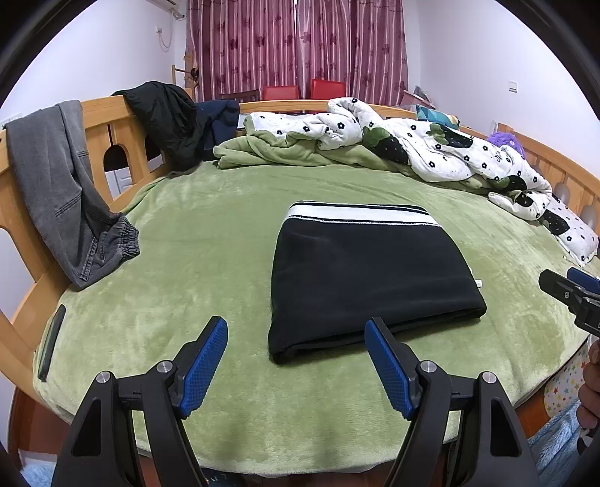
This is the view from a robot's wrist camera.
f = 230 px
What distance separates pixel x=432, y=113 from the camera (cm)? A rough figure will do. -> About 87 centimetres.
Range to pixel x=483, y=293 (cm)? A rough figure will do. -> About 31 centimetres from the camera.
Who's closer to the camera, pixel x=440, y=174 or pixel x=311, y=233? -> Pixel x=311, y=233 is nearer the lens.
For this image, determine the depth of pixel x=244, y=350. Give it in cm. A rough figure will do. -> Roughly 25 centimetres.
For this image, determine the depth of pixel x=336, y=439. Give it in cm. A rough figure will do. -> 17 centimetres or so.
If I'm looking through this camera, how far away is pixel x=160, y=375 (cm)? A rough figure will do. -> It's roughly 7 centimetres from the lens.
